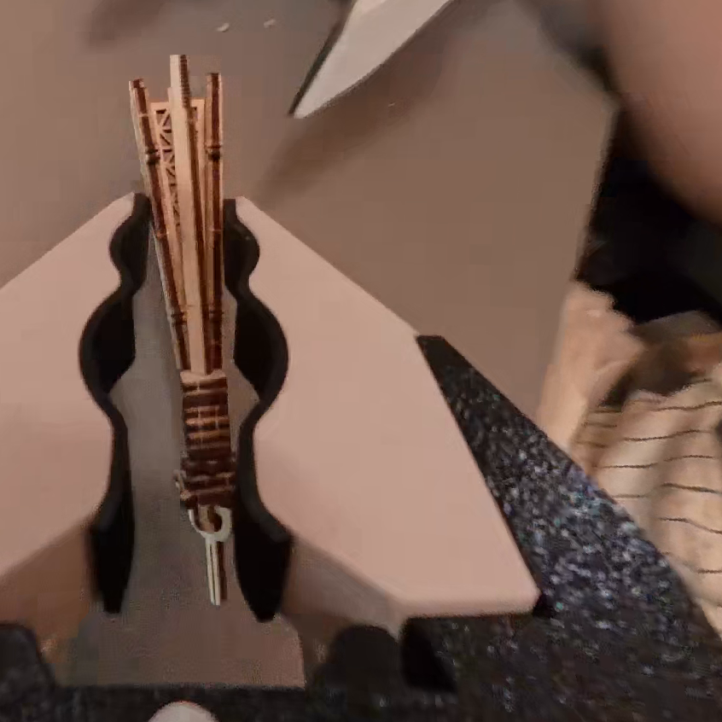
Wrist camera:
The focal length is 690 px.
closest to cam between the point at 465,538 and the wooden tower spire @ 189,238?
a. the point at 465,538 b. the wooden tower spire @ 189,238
a.
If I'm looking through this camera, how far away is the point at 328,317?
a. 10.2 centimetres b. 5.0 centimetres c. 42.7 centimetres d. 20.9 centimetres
a.
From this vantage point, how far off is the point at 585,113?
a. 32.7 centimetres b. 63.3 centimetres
a.
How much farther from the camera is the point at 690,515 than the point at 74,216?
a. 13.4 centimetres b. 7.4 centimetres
a.
